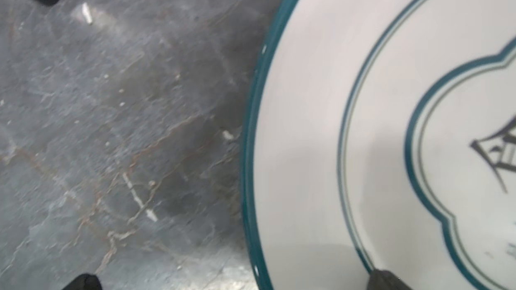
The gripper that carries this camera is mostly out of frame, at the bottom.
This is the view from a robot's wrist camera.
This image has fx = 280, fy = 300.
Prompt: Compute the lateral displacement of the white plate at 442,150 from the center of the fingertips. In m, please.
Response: 0.070 m to the right

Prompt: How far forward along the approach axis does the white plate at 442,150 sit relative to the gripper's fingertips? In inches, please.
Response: 0.6 in

